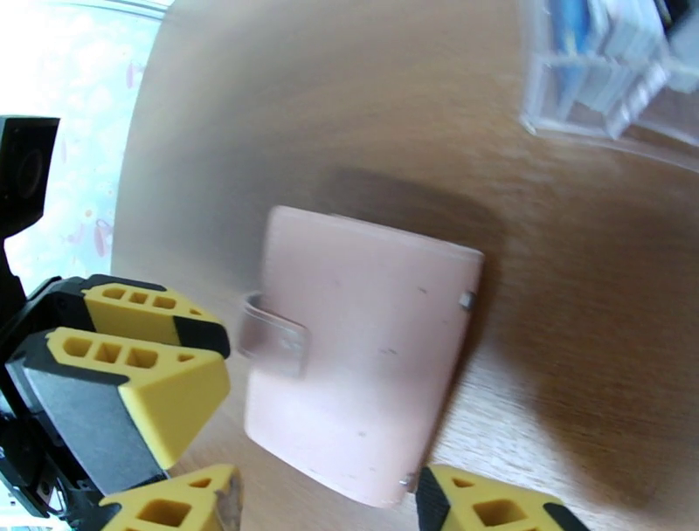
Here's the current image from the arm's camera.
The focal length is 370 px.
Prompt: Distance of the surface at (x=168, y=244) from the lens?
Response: 31.3 cm

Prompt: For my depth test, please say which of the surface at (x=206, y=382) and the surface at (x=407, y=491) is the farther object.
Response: the surface at (x=407, y=491)

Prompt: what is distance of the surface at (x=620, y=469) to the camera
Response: 8.2 cm

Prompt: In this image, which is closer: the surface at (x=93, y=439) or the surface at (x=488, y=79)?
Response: the surface at (x=93, y=439)

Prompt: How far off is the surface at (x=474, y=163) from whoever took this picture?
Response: 12.2 cm

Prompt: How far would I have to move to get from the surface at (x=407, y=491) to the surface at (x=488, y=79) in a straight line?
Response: 16.8 cm

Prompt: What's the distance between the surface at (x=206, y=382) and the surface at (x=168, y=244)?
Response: 24.6 cm

